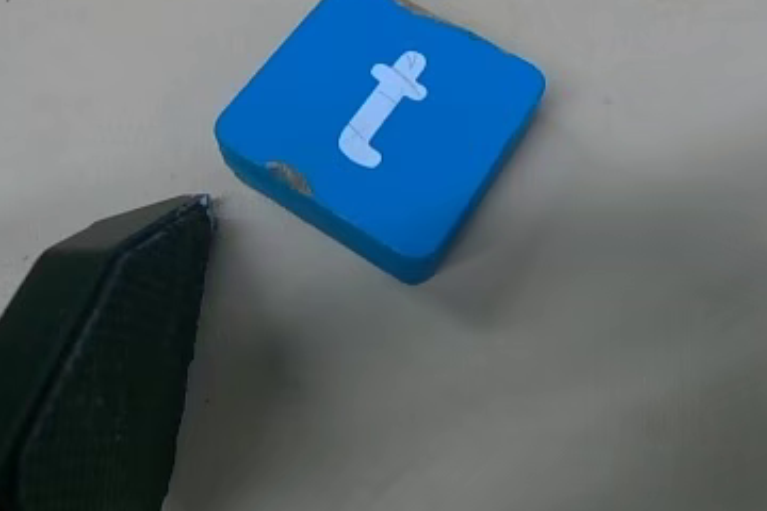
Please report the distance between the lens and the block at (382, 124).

10.1cm

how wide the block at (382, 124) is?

3.1cm

